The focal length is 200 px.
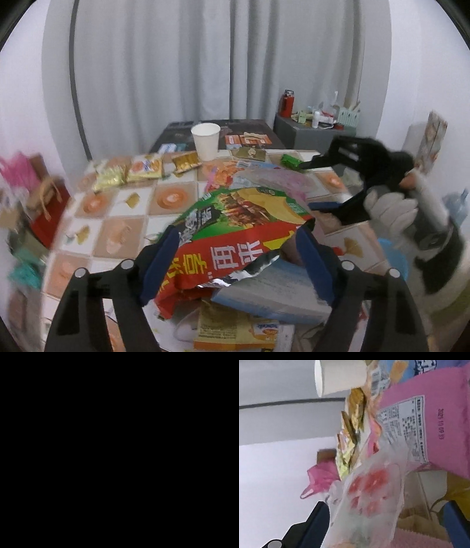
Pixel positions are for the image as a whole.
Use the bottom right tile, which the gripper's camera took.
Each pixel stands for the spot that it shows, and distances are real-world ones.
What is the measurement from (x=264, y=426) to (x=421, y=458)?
1.276 meters

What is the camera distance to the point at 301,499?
63.95 inches

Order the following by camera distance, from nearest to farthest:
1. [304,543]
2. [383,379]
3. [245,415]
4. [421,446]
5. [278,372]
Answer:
[304,543]
[421,446]
[383,379]
[278,372]
[245,415]

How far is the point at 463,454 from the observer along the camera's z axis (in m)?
0.114

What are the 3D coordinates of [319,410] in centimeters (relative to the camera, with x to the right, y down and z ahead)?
(-25.1, -29.6, 135.5)

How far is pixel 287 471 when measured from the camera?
5.177 feet

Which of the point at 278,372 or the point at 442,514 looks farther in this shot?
the point at 278,372

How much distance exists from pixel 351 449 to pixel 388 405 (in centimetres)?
28.8

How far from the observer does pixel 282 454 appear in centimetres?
134.7

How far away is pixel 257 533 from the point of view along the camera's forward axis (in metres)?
1.418

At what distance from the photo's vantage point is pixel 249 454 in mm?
1254

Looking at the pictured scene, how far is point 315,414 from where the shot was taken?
1.339 metres

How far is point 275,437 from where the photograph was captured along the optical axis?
1.217 metres

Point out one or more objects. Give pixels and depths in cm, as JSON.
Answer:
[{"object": "pink-purple bag", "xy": [431, 424], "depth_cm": 13.8}]

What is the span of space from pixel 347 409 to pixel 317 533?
41.2 centimetres

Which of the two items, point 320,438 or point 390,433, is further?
point 320,438

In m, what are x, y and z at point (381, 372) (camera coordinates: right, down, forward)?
(0.030, -0.098, 0.224)

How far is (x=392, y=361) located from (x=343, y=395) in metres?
1.203
